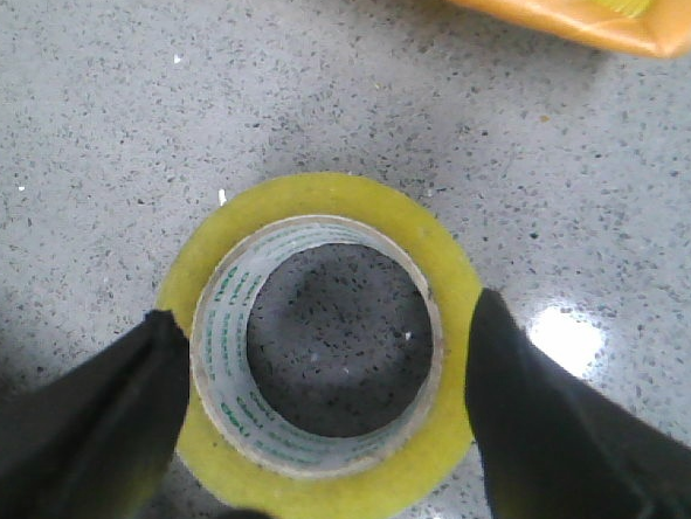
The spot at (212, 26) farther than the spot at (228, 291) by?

Around 5.0 cm

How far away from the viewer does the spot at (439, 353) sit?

Around 17.8 cm

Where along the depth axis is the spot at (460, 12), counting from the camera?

Around 23.9 cm

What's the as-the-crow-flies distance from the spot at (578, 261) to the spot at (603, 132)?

Around 5.2 cm

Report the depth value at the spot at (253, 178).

Around 24.5 cm

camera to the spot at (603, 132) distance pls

Around 22.4 cm

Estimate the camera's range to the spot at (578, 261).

Around 22.0 cm

